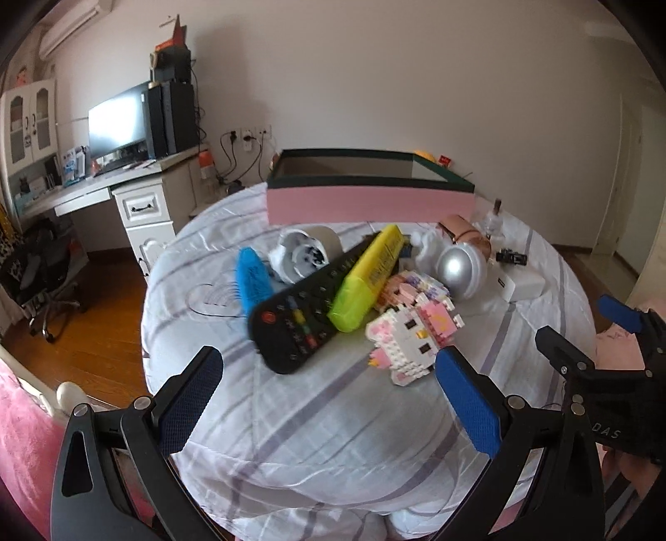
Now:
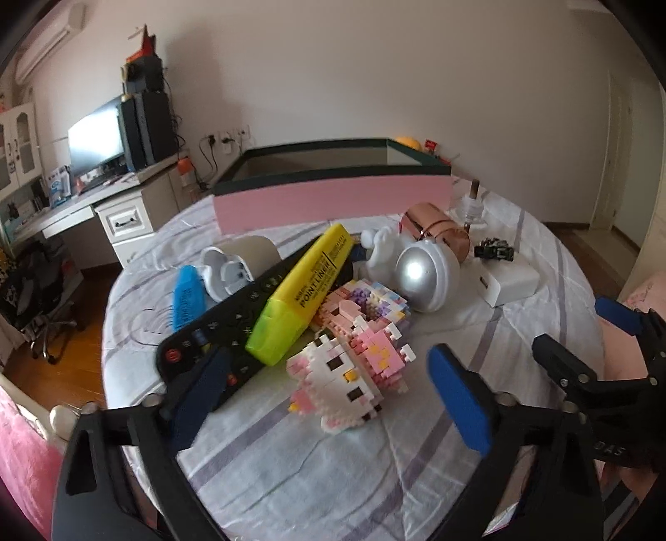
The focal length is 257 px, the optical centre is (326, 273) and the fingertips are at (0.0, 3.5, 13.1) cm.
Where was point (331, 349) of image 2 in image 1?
[407, 313]
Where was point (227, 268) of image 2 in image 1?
[300, 250]
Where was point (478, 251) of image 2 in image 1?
[499, 257]
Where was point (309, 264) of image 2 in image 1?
[376, 252]
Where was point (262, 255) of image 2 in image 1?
[330, 242]
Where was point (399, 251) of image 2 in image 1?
[440, 250]
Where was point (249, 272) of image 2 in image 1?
[324, 255]
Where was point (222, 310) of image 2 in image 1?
[308, 283]
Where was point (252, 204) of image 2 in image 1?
[303, 200]
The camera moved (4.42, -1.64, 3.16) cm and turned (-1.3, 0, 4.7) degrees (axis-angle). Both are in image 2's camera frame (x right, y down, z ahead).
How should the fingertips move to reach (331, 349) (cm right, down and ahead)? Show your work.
In image 1: (407, 313)
Lens distortion: small
Without the rotation = (407, 313) rotated by (1.3, 0, -4.7) degrees = (410, 300)
Shift in x = 410 - 331 = 79 px
Pixels from centre = 410 - 326 = 84 px
Depth = (focal length * move right - pixels from centre * move ahead) / shift = (257 * 4.42 - 84 * 3.16) / 79 = (1135.94 - 265.44) / 79 = 870.5 / 79 = 11.0 cm
Right of the camera = (x - centre x) * depth / focal length = (331 - 326) * 11.0 / 257 = 0.2 cm
Down from the camera = (y - centre y) * depth / focal length = (349 - 273) * 11.0 / 257 = 3.3 cm
Offset = (right, down, depth) - fingertips = (0.2, 3.3, 11.0) - (0.0, 3.5, 13.1) = (0.2, -0.2, -2.1) cm
If I closed now, would that point be between the fingertips? yes
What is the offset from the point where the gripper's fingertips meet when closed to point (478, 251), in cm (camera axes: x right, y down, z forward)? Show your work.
In image 1: (499, 257)
Lens distortion: too large to triangulate
Depth by eye ≈ 16.0 cm
Right of the camera ≈ 10.8 cm
Down from the camera ≈ -1.6 cm
Offset = (right, down, depth) - fingertips = (10.8, -1.6, 16.0) - (0.0, 3.5, 13.1) = (10.8, -5.1, 2.9) cm
If I closed now, would that point be between the fingertips? no
